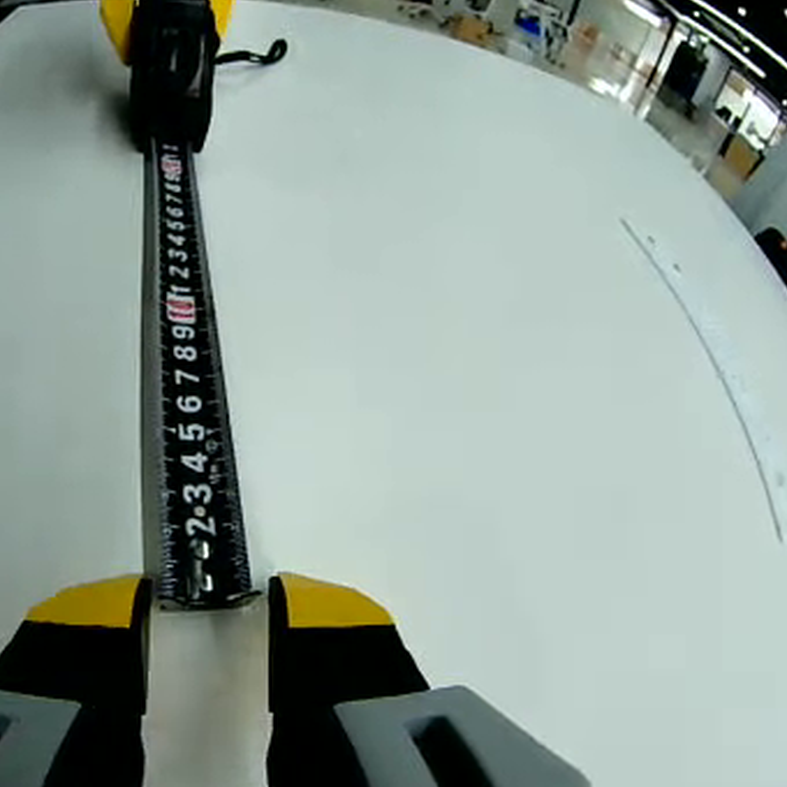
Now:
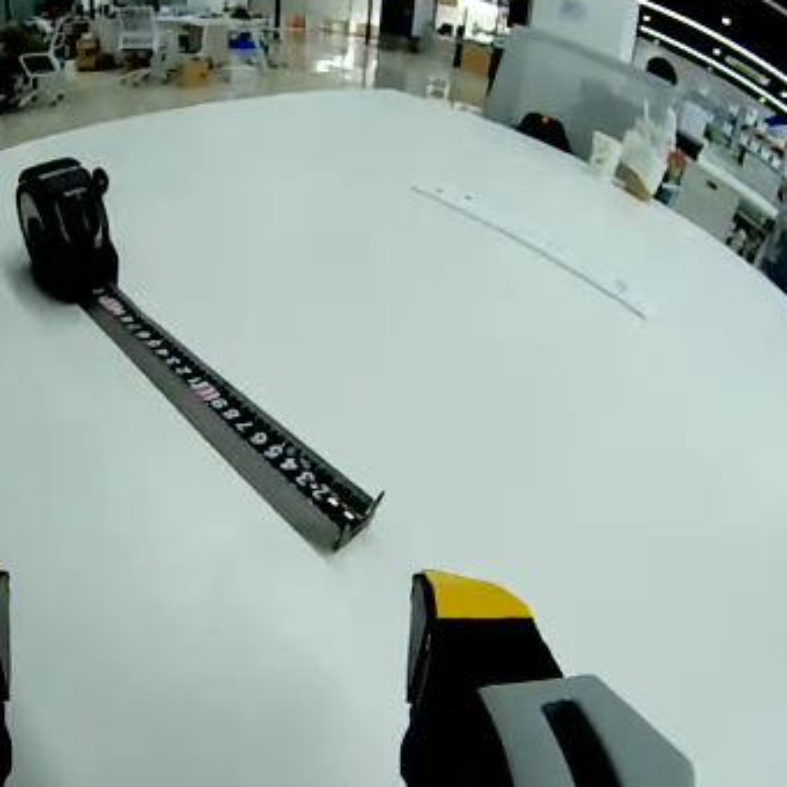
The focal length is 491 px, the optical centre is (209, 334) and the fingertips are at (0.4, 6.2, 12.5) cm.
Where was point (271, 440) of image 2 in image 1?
[201, 416]
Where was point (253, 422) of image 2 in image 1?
[200, 379]
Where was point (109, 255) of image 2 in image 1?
[199, 111]
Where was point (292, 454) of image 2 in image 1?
[209, 451]
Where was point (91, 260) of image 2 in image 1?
[168, 107]
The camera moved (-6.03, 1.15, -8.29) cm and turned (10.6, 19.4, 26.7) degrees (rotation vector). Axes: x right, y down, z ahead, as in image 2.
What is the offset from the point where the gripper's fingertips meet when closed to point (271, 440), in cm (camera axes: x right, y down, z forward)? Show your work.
Match in image 1: (201, 416)
Lens distortion: small
Corrected for the turn = (201, 416) rotated by (-10.6, -19.4, -26.7) degrees = (94, 553)
Disparity in x = 94 − 271 = -177 px
Pixels from centre = 94 − 209 = -115 px
Depth = (focal length × move right − pixels from centre × move ahead) ÷ disparity = (491 × (-6.03) − (-115) × (-8.29)) ÷ (-177) = (-2960.73 − 953.35) ÷ (-177) = -3914.08 ÷ (-177) = 22.1 cm
Right of the camera ≈ 2.9 cm
Down from the camera ≈ 4.9 cm
From the fingertips = (right, down, depth) − fingertips = (2.9, 4.9, 22.1) − (0.4, 6.2, 12.5) = (2.5, -1.3, 9.6) cm
Between the fingers? no
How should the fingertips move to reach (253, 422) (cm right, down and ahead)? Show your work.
Match in image 1: (200, 379)
Lens distortion: small
Corrected for the turn = (200, 379) rotated by (-10.6, -19.4, -26.7) degrees = (75, 516)
Disparity in x = 75 − 253 = -178 px
Pixels from centre = 75 − 209 = -134 px
Depth = (focal length × move right − pixels from centre × move ahead) ÷ disparity = (491 × (-6.03) − (-134) × (-8.29)) ÷ (-178) = (-2960.73 − 1110.86) ÷ (-178) = -4071.59 ÷ (-178) = 22.9 cm
Right of the camera = (x − centre x) × depth ÷ focal length = (253 − 209) × 22.9 ÷ 491 = 2.1 cm
Down from the camera = (y − centre y) × depth ÷ focal length = (422 − 334) × 22.9 ÷ 491 = 4.1 cm
From the fingertips = (right, down, depth) − fingertips = (2.1, 4.1, 22.9) − (0.4, 6.2, 12.5) = (1.7, -2.1, 10.4) cm
Between the fingers? no
